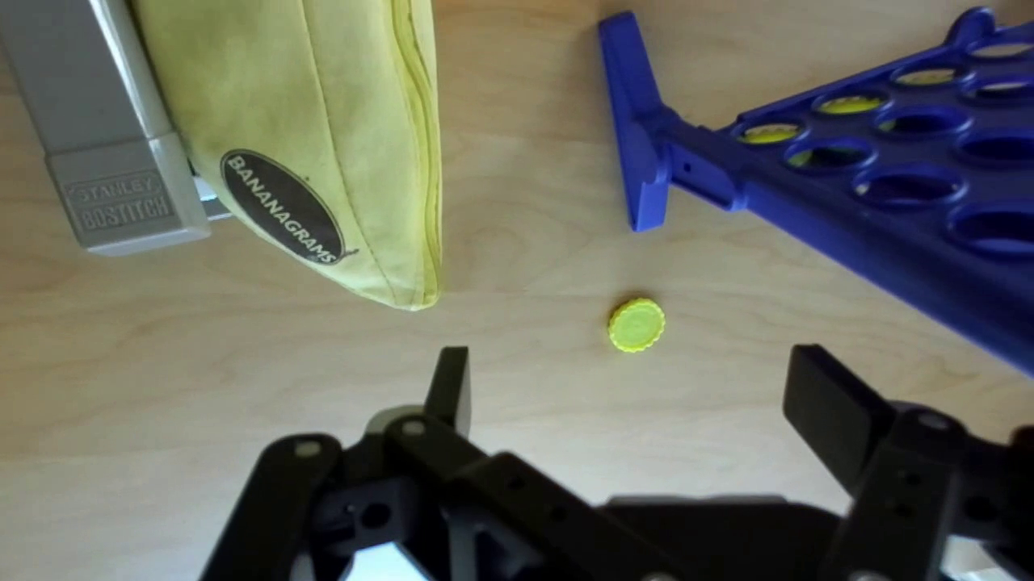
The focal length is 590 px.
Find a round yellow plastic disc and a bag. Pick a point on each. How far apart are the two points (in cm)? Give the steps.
Round yellow plastic disc: at (636, 319), depth: about 32.1 cm
Bag: at (300, 87), depth: about 18.6 cm
Difference in the image plane: about 15.4 cm
Depth difference = 32.1 - 18.6 = 13.5 cm
Straight-line distance = sqrt(difference in the image plane^2 + depth difference^2) = sqrt(15.4^2 + 13.5^2) = 20.5 cm
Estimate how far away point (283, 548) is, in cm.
8.4
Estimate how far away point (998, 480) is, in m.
0.111
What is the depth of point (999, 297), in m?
0.127
